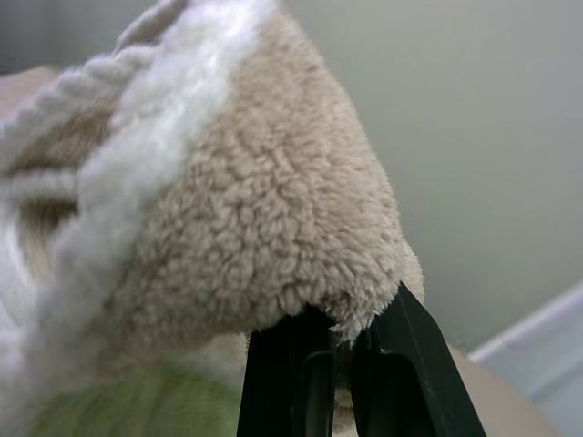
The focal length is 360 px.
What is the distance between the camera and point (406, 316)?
65 mm

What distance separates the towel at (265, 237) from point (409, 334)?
31 mm

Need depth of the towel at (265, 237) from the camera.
57 mm

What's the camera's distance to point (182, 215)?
56 mm

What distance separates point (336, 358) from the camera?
63 mm

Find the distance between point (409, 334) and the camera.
63 mm

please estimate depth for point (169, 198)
57 mm

